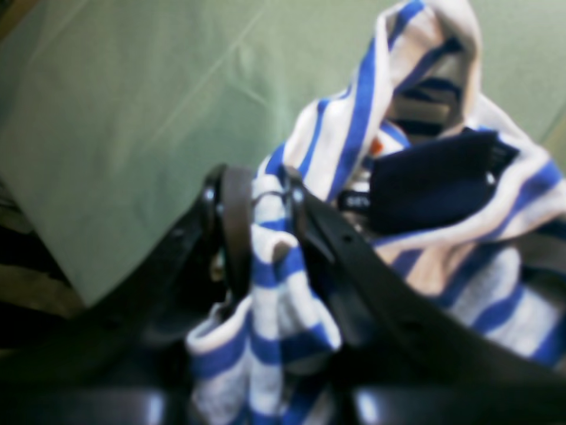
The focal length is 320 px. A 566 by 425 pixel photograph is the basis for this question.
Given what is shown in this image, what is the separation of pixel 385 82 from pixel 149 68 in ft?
0.82

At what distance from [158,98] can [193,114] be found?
0.145 ft

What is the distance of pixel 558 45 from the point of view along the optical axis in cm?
20.5

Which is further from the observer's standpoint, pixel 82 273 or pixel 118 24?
pixel 118 24

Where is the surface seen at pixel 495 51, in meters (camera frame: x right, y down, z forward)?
(0.135, -0.103, 0.213)

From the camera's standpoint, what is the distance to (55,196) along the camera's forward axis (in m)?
0.28

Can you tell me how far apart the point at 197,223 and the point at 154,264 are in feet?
0.06

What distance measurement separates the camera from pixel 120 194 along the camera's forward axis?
0.865 feet

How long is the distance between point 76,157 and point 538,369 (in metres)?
0.34

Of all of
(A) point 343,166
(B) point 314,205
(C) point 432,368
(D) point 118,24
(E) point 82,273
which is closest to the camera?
(C) point 432,368

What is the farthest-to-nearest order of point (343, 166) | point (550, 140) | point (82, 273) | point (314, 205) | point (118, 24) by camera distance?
point (118, 24), point (82, 273), point (550, 140), point (343, 166), point (314, 205)

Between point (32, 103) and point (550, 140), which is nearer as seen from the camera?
point (550, 140)

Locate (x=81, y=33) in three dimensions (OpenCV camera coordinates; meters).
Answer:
(-0.217, -0.192, 0.335)

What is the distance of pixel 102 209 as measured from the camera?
0.26 meters

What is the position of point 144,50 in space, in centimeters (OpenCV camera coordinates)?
(-13.3, -15.5, 30.2)

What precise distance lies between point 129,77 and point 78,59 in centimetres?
8.0

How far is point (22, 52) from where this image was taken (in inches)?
14.16

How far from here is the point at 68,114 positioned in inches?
12.19

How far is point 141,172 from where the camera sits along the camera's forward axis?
10.42 inches

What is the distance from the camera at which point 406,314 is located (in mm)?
61

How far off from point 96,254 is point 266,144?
0.16 metres

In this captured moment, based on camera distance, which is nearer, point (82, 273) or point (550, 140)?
point (550, 140)

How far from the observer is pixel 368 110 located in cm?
12.4
